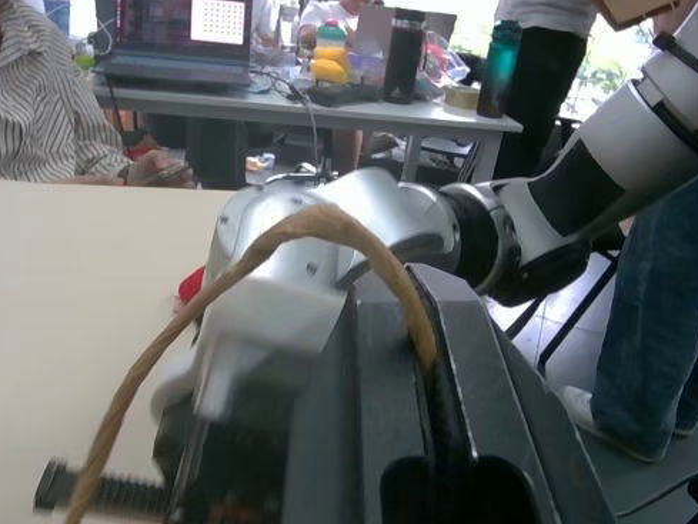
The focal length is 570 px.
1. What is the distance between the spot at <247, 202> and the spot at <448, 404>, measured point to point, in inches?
7.3in.
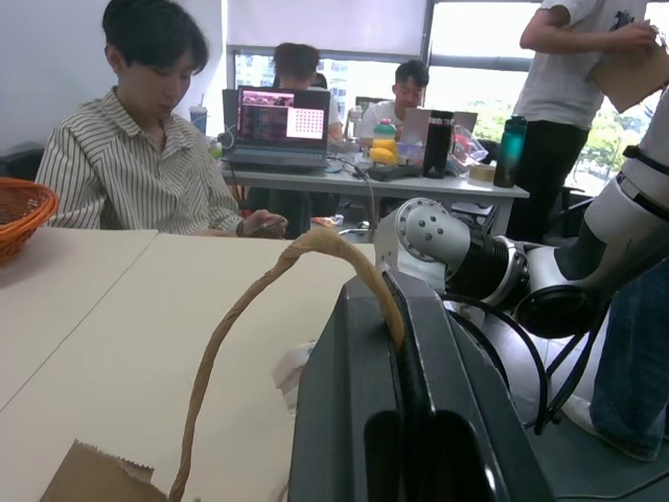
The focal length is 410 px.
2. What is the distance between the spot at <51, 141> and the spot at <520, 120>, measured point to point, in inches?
44.2in.
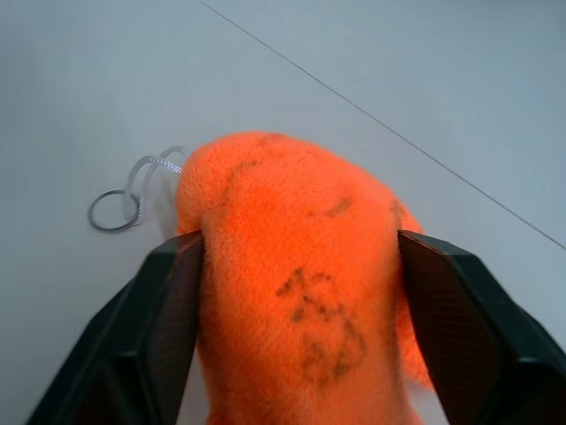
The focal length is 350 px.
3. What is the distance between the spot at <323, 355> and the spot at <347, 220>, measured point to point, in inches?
1.3in.
